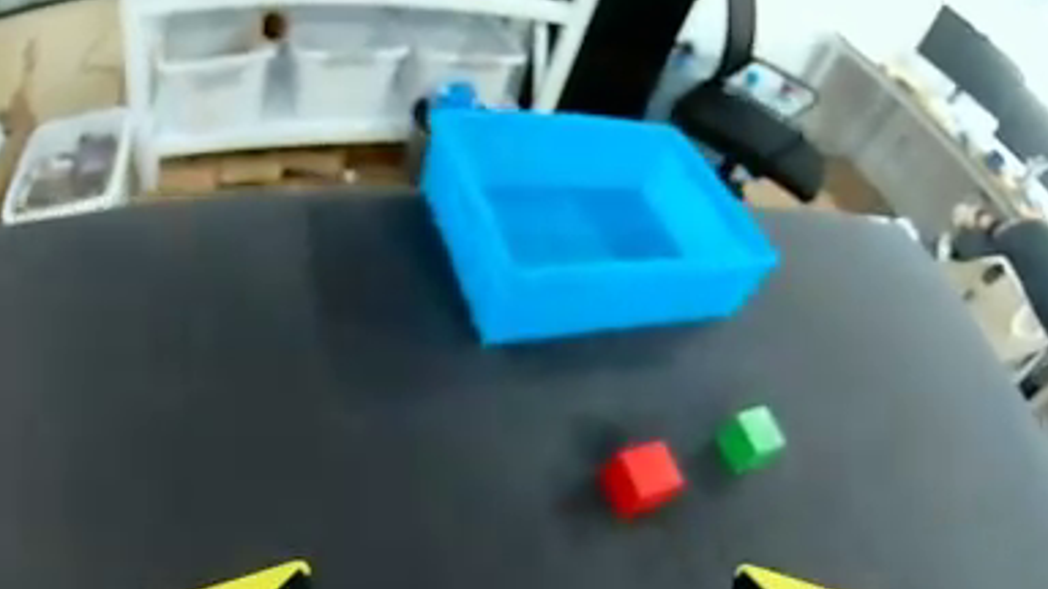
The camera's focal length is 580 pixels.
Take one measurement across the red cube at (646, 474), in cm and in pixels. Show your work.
Physical size ≈ 4.8 cm
Edge pixels: (601, 497), (675, 461)
Size in the image = sqrt((675 - 601)^2 + (497 - 461)^2) = 82 px
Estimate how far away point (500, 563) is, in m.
0.281
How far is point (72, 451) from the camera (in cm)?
22.9
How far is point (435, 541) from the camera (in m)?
0.277
